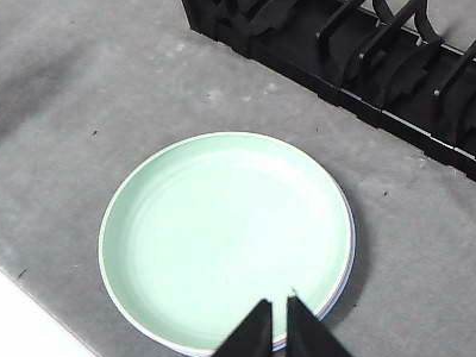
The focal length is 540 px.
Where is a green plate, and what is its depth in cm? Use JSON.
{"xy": [226, 238], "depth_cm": 46.3}
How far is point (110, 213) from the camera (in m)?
0.46
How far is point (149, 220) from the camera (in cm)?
47.2
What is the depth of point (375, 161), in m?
0.50
